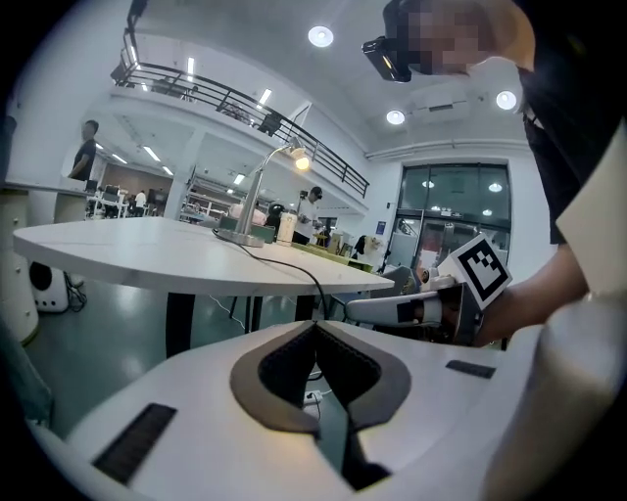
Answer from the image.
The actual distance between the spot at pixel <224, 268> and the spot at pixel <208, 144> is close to 369 cm.
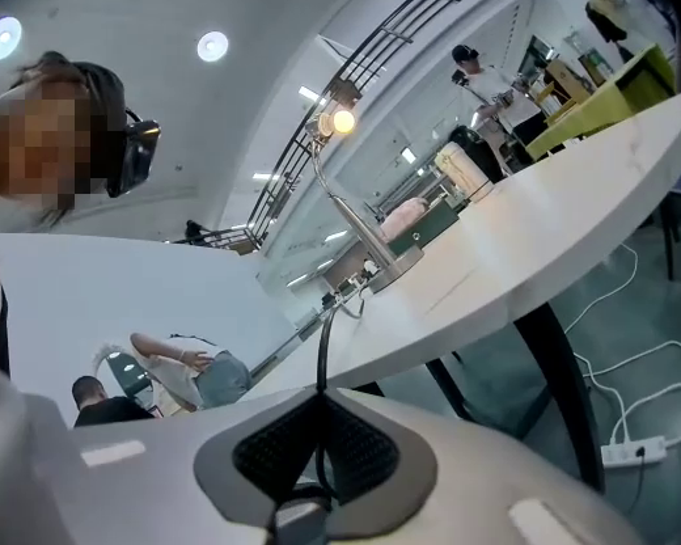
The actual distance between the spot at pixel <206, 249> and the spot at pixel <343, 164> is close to 231 cm.
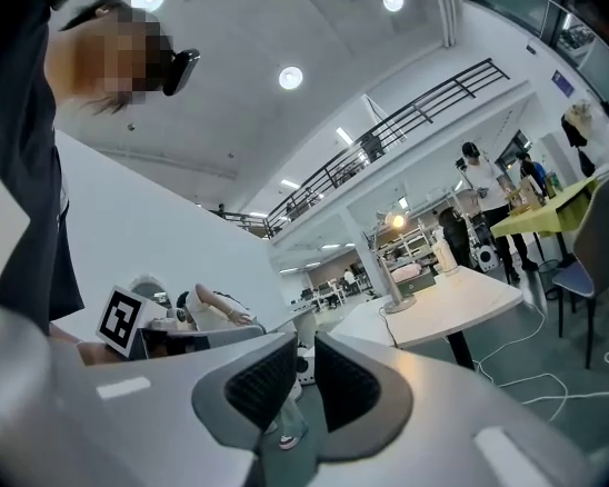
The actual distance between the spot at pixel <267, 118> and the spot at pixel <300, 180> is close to 290 cm.
